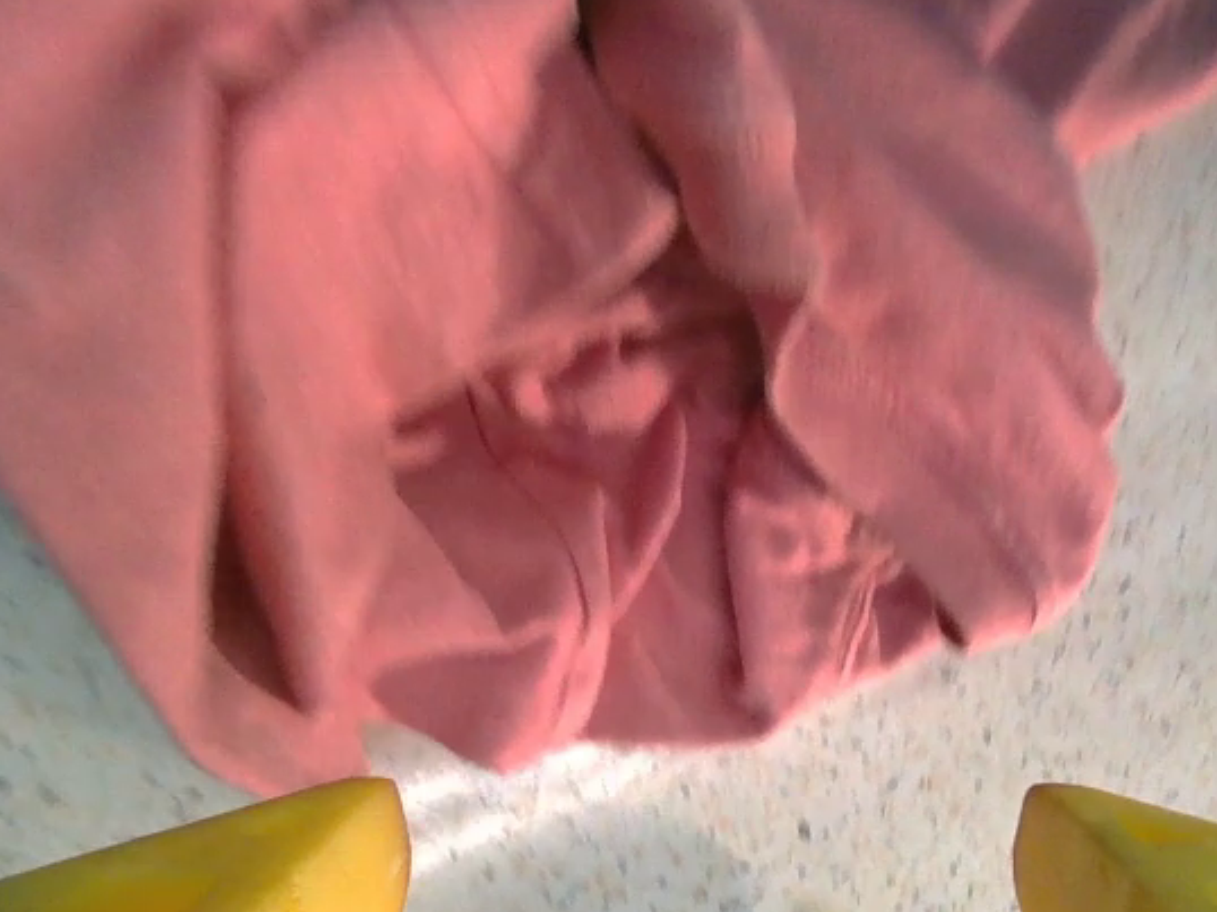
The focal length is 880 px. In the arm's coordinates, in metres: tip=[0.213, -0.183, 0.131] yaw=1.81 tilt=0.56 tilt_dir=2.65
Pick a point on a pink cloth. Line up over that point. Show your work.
Pink cloth: pixel (507, 383)
Going straight down, the gripper lands at: (541, 651)
Offset right in the picture ≈ -0.002 m
Offset up in the picture ≈ 0.053 m
Picture right, in the arm's axes = (cos(yaw), sin(yaw)) = (cos(1.81), sin(1.81)) = (-0.237, 0.972)
Picture up, in the arm's axes = (-sin(yaw), cos(yaw)) = (-0.972, -0.237)
Move = offset right * picture right + offset up * picture up = -0.002 * (-0.237, 0.972) + 0.053 * (-0.972, -0.237) = (-0.051, -0.015) m
New position = tip + move = (0.213, -0.183) + (-0.051, -0.015) = (0.162, -0.198) m
Length of the move = sqrt((-0.051)^2 + (-0.015)^2) = 0.053 m
Lined up before moving (within 0.02 m)? 0.053 >= 0.02, so no
